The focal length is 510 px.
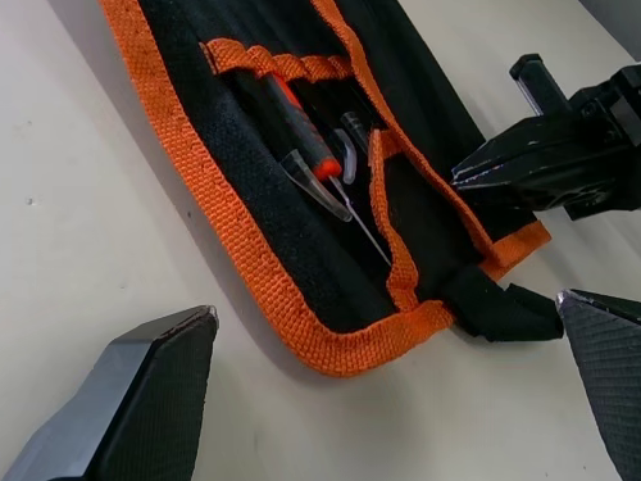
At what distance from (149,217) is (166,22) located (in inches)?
2.19

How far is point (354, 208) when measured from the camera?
15.5cm

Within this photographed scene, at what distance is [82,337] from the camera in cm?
10.3

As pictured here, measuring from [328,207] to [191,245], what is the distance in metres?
0.040

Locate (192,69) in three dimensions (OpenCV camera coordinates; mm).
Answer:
(-34, -46, 140)

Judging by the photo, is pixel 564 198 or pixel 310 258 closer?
pixel 310 258

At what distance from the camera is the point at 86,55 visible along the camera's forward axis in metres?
0.147

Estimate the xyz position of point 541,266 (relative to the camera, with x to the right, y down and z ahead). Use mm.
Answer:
(98, 11, 219)

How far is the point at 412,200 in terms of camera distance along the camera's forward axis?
0.175m

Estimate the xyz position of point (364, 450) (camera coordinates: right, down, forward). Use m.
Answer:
(0.011, 0.053, 0.124)

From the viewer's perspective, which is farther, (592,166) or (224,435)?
(592,166)

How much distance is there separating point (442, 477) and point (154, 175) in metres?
0.112

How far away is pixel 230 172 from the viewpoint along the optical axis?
0.432 feet

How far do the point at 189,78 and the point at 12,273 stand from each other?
0.067 meters

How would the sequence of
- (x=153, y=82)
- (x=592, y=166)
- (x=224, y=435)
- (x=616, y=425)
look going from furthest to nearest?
(x=592, y=166)
(x=153, y=82)
(x=224, y=435)
(x=616, y=425)

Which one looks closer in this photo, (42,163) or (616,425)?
(616,425)

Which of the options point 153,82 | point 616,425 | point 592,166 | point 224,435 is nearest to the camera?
point 616,425

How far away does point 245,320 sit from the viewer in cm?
12.5

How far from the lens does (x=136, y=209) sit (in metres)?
0.127

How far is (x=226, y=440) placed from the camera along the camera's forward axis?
0.348 feet

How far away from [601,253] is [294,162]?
0.661ft

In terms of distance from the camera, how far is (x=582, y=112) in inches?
7.61
